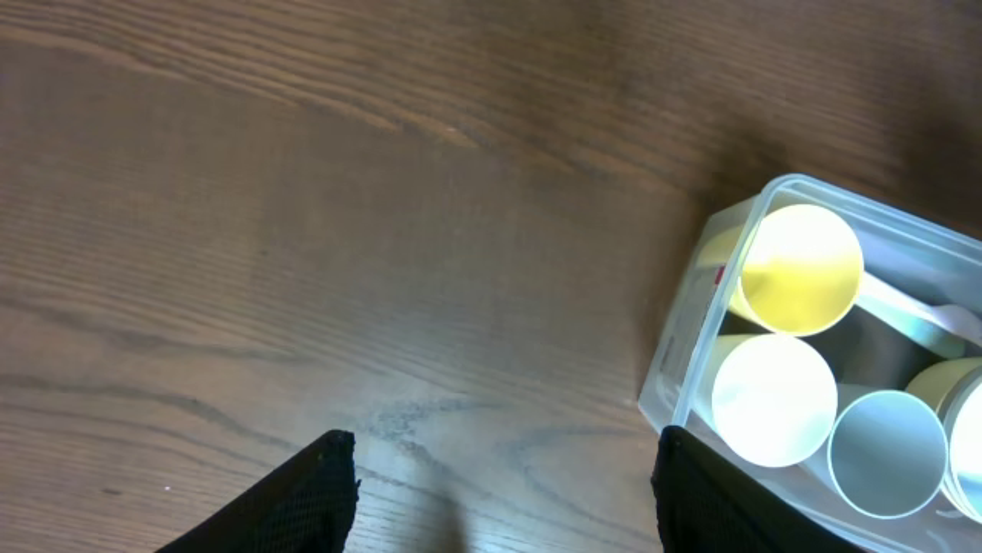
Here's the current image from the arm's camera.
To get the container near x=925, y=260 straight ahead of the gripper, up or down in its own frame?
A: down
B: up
A
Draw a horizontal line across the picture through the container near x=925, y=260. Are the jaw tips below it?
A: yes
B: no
A
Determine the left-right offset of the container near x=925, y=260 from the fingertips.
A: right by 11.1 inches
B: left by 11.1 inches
A
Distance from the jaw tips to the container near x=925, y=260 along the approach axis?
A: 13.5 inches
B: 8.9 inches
B
